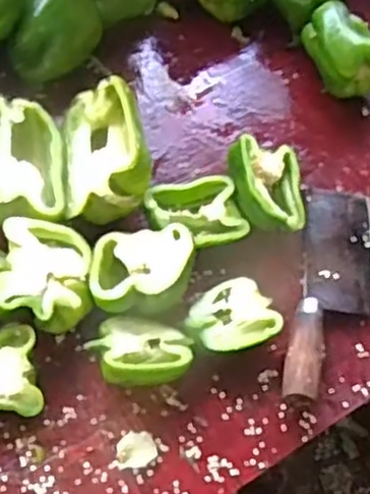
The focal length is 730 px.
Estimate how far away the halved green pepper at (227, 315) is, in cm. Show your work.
Edge pixels: (199, 346), (265, 296)
True span ≈ 6.7 cm
Apparent span = sqrt((265 - 199)^2 + (346 - 296)^2) = 83 px
Depth = focal length * true span / apparent span = 730 * 6.7 / 83 = 58.9 cm
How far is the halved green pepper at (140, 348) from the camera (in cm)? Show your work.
Edge pixels: (87, 343), (192, 364)
True span ≈ 8.3 cm
Apparent span = sqrt((192 - 87)^2 + (364 - 343)^2) = 107 px
Depth = focal length * true span / apparent span = 730 * 8.3 / 107 = 56.6 cm
